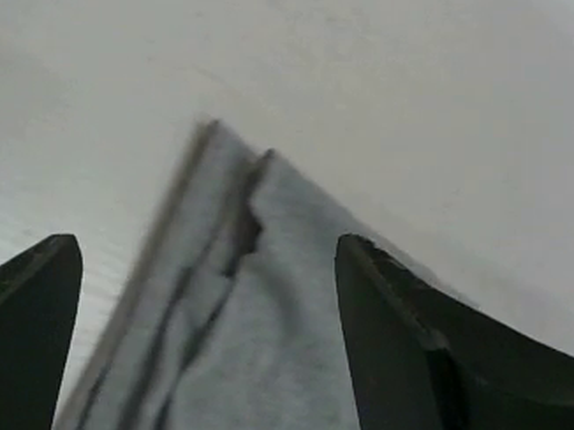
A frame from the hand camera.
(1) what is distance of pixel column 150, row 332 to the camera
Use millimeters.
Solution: approx. 270 mm
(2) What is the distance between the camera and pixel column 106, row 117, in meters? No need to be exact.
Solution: approx. 0.27 m
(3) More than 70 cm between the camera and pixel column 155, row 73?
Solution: no
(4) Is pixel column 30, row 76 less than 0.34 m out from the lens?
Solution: yes
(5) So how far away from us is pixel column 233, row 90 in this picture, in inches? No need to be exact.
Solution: approx. 13 in
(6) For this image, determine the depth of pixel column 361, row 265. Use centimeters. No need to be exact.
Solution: approx. 13 cm
